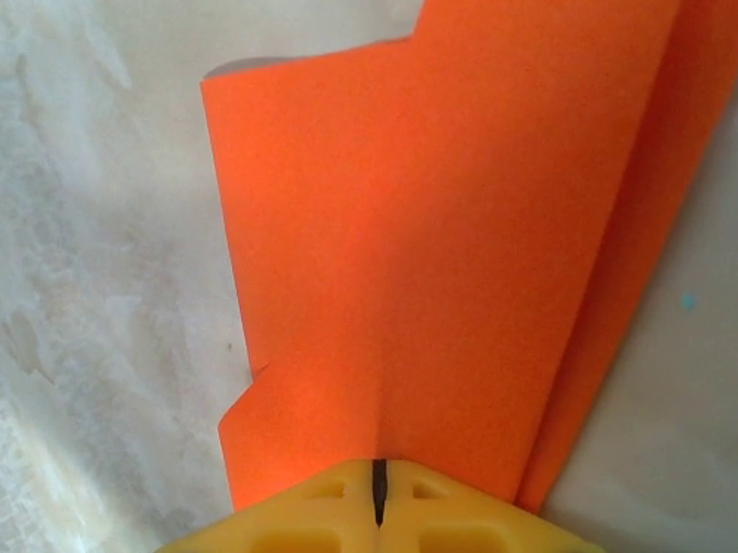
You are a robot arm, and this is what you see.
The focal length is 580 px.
which nearer the paper at x=475, y=192 vs the spot at x=194, y=269	the paper at x=475, y=192
which nearer the spot at x=126, y=487 vs the spot at x=265, y=247	the spot at x=265, y=247
which nearer the spot at x=19, y=39 vs the spot at x=206, y=229	the spot at x=206, y=229
Euclidean the spot at x=126, y=487–the paper at x=475, y=192	16.4 cm
lens-to-spot at x=15, y=34 distance	14.3 cm
the spot at x=92, y=260 camera depth	15.1 cm
